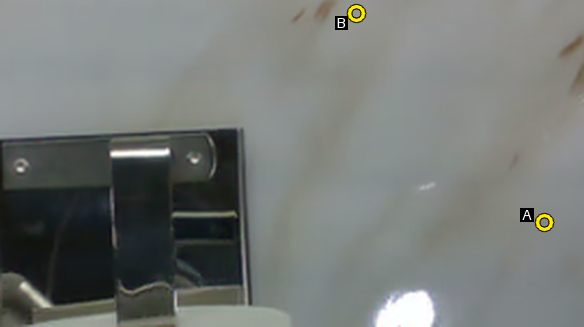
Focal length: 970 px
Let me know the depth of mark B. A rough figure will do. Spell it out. Thirty-nine centimetres.
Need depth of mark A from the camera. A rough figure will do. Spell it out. Forty centimetres.
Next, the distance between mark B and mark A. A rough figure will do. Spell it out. Eleven centimetres.
